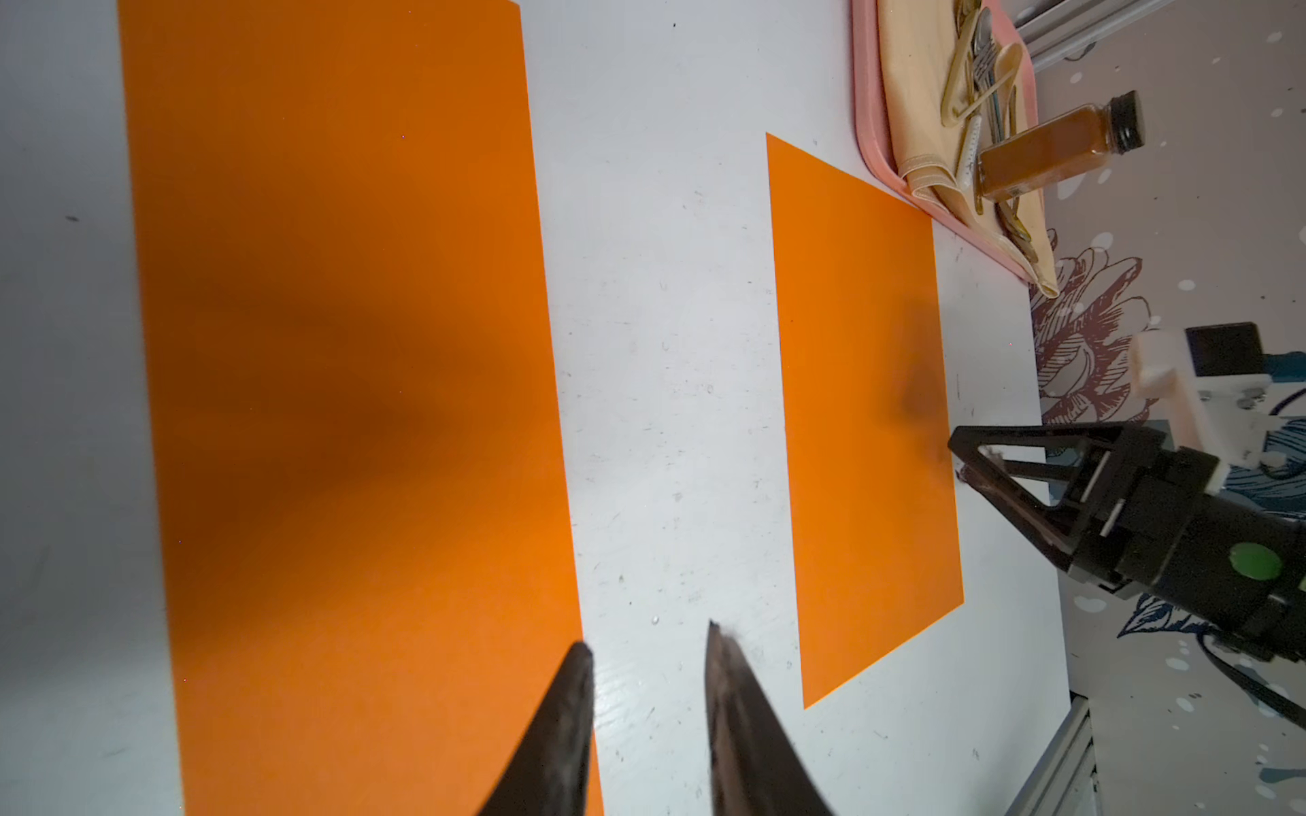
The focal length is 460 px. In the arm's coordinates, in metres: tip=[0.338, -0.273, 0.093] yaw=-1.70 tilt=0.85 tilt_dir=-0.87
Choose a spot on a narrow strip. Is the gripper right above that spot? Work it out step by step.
Narrow strip: at (339, 354)
Going straight down, the gripper lands at: (509, 580)
Gap right in the picture: about -0.053 m
Gap up in the picture: about 0.067 m
Picture right, in the arm's axes = (cos(yaw), sin(yaw)) = (cos(-1.70), sin(-1.70)) = (-0.129, -0.992)
Picture up, in the arm's axes = (-sin(yaw), cos(yaw)) = (0.992, -0.129)
Move = gap right * picture right + gap up * picture up = -0.053 * (-0.129, -0.992) + 0.067 * (0.992, -0.129) = (0.073, 0.044) m
Goal = tip + move = (0.338, -0.273) + (0.073, 0.044) = (0.411, -0.229) m
Distance to move = sqrt(0.073^2 + 0.044^2) = 0.085 m
Lined up (within 0.02 m)? 0.085 >= 0.02, so no
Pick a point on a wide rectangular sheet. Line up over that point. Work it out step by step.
Wide rectangular sheet: at (862, 423)
Going straight down, the gripper lands at: (509, 580)
Gap right in the picture: about 0.228 m
Gap up in the picture: about 0.058 m
Picture right, in the arm's axes = (cos(yaw), sin(yaw)) = (cos(-1.70), sin(-1.70)) = (-0.129, -0.992)
Picture up, in the arm's axes = (-sin(yaw), cos(yaw)) = (0.992, -0.129)
Move = gap right * picture right + gap up * picture up = 0.228 * (-0.129, -0.992) + 0.058 * (0.992, -0.129) = (0.028, -0.234) m
Goal = tip + move = (0.338, -0.273) + (0.028, -0.234) = (0.366, -0.507) m
Distance to move = sqrt(0.028^2 + (-0.234)^2) = 0.236 m
Lined up before moving (within 0.02 m)? 0.236 >= 0.02, so no
